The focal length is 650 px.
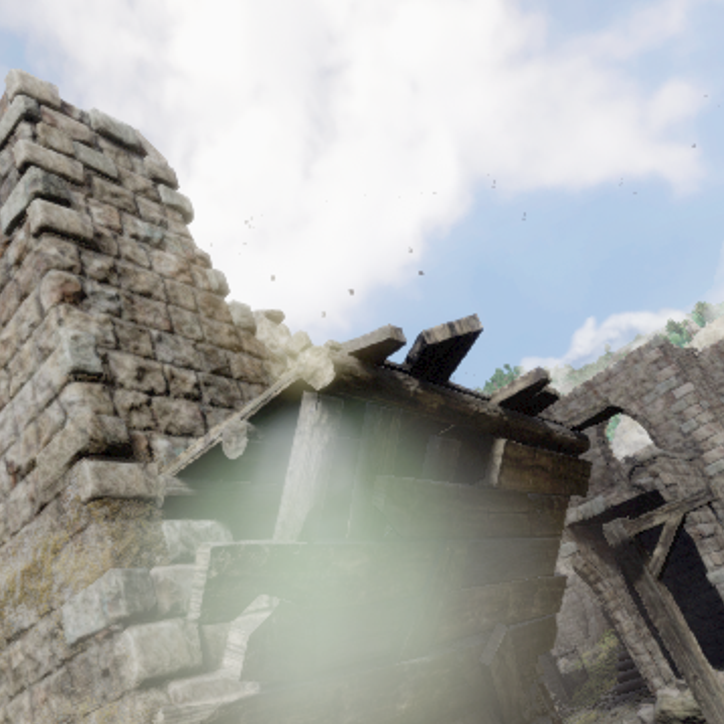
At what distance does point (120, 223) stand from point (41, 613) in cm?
410

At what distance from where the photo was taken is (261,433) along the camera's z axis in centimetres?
485

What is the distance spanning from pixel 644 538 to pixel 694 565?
1.82 m

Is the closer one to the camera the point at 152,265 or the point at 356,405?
the point at 356,405

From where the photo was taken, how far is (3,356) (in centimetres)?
600

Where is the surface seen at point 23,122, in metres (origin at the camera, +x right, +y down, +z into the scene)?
(-3.61, -2.52, 6.71)

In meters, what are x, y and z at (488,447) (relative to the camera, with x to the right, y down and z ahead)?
(1.24, 0.89, 6.61)

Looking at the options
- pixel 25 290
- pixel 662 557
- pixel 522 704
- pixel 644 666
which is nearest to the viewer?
pixel 25 290

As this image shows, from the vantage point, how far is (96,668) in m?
4.24

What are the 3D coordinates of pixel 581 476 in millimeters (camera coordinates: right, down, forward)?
(2722, 1473, 8373)

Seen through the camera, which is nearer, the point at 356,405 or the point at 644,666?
the point at 356,405

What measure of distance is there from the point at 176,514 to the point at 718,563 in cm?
1841

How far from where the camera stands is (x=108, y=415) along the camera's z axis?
17.1ft

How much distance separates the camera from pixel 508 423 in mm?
6429

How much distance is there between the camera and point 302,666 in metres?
4.27

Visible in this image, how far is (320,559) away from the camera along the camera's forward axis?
442 centimetres

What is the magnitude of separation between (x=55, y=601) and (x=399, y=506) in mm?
2757

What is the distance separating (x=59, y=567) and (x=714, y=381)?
25.0 m

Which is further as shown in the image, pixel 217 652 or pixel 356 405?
pixel 356 405

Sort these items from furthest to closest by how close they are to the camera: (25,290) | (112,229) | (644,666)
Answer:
(644,666) > (112,229) > (25,290)

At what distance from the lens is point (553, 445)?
756cm

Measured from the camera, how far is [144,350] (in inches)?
238

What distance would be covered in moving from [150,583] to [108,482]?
33.3 inches
